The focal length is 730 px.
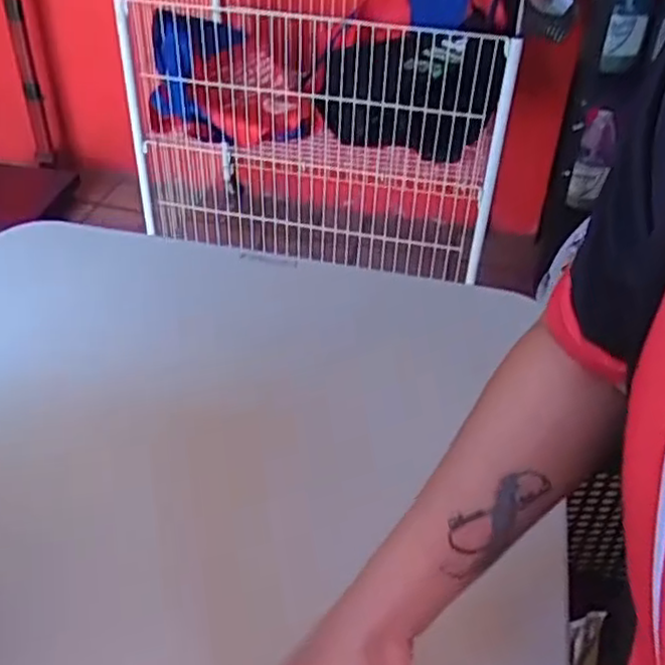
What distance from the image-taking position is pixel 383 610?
439 mm

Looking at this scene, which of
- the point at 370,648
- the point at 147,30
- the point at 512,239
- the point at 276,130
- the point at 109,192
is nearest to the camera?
the point at 370,648

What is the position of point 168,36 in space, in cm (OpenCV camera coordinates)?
(-36.1, -65.0, 160.5)

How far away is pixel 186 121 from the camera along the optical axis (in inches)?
68.52

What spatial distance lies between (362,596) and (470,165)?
137.2 cm

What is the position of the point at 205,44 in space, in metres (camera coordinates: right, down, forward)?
(-0.304, -0.690, 1.751)

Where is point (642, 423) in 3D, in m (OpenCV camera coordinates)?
(0.136, 0.040, 0.322)

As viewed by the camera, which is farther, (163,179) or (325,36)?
(163,179)

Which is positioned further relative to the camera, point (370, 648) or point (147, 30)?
point (147, 30)

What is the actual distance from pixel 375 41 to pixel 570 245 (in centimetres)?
62.8

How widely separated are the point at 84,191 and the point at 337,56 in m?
1.186

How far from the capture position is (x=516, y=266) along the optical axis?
2.199 meters

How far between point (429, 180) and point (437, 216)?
11.4 cm

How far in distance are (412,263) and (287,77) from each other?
0.548m

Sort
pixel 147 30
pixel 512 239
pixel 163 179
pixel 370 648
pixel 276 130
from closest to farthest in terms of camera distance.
pixel 370 648
pixel 147 30
pixel 276 130
pixel 163 179
pixel 512 239

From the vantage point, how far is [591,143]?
1981mm

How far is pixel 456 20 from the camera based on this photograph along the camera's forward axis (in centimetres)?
191.0

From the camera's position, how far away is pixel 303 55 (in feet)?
5.552

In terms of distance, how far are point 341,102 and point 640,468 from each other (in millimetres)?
1406

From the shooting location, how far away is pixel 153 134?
1.750 meters

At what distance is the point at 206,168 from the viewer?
199.2 centimetres

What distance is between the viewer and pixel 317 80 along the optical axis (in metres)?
1.667
